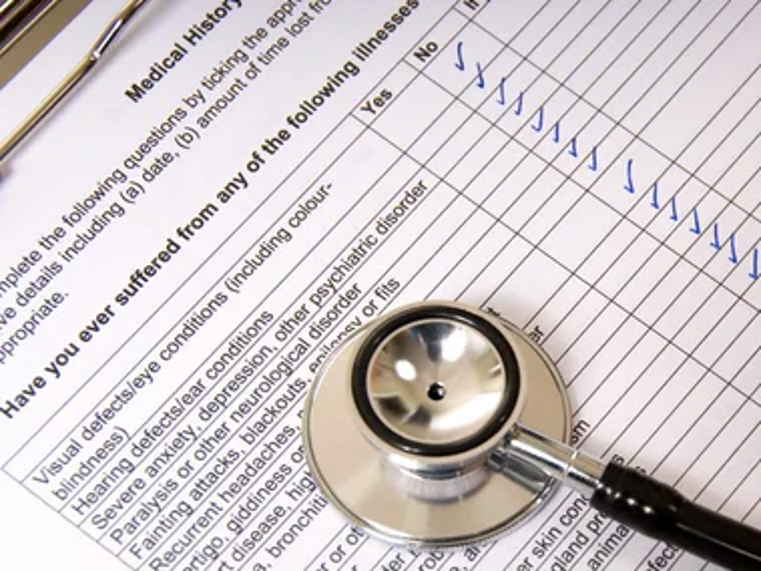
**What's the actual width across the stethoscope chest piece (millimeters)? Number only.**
44

